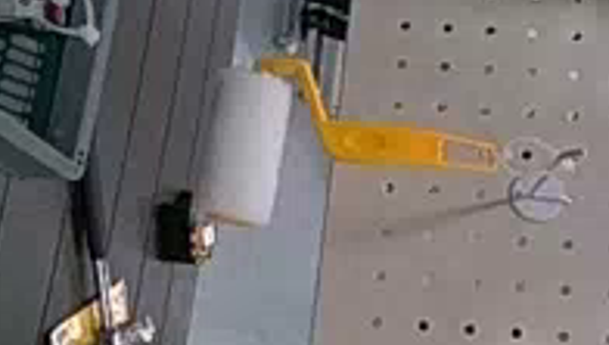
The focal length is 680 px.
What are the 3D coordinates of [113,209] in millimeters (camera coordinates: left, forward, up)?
(194, 747, -42)

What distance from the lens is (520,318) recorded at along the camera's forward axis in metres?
0.394

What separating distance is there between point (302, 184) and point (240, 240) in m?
0.438

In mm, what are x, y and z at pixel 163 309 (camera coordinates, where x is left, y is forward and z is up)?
(170, 856, -170)

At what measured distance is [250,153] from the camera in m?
0.365

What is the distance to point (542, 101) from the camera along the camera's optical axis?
1.426ft

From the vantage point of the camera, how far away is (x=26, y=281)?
0.608 meters

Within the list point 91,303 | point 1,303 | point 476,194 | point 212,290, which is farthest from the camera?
point 212,290

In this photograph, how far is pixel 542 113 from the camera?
43.2cm

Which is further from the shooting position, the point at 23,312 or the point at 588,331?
the point at 23,312

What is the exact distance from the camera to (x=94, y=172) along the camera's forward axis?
680 mm

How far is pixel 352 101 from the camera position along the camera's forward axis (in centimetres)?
46.2

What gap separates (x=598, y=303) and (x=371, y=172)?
16.7cm

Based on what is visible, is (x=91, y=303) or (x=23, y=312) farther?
(x=91, y=303)

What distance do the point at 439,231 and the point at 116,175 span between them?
42.9 cm

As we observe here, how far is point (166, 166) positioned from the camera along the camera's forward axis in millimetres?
860

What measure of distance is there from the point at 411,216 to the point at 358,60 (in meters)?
0.115

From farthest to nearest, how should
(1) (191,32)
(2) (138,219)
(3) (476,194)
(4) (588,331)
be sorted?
(1) (191,32) > (2) (138,219) > (3) (476,194) > (4) (588,331)

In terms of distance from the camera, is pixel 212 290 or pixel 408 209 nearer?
pixel 408 209

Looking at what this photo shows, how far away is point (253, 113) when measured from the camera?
1.204ft

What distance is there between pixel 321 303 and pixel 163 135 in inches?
18.75

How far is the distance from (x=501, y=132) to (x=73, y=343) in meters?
0.449

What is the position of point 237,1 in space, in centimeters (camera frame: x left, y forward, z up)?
(9.2, 106.9, 25.0)
